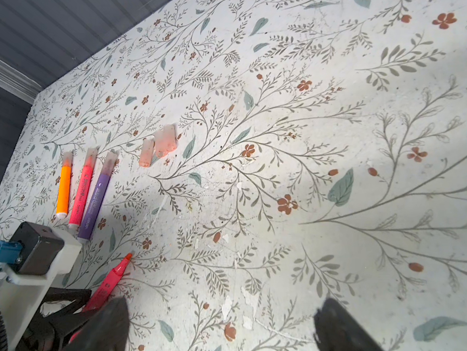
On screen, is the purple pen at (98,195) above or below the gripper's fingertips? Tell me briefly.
The purple pen at (98,195) appears above the gripper's fingertips in the picture.
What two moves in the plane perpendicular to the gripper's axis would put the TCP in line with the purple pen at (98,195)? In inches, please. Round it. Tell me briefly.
Move 7 inches left and 5 inches down.
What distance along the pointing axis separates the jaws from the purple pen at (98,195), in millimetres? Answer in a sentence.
In the gripper's forward direction, the gap from the tips to the purple pen at (98,195) measures 279 millimetres.
